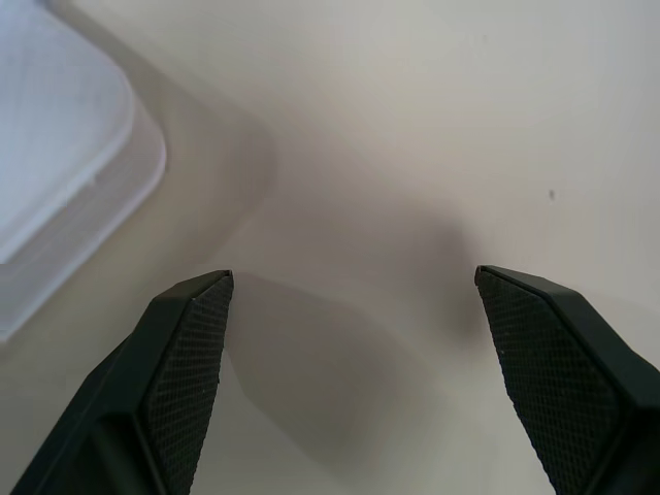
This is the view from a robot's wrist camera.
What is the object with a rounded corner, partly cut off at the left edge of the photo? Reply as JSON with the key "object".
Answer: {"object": "box-like item or container"}
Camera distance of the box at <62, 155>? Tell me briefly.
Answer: Maybe 3.5 inches.
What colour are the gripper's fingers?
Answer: The gripper's fingers are black.
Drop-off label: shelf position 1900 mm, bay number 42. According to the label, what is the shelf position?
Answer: The shelf position is 1900 mm.
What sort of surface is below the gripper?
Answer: It is a plain, smooth, pale surface, like a tabletop.
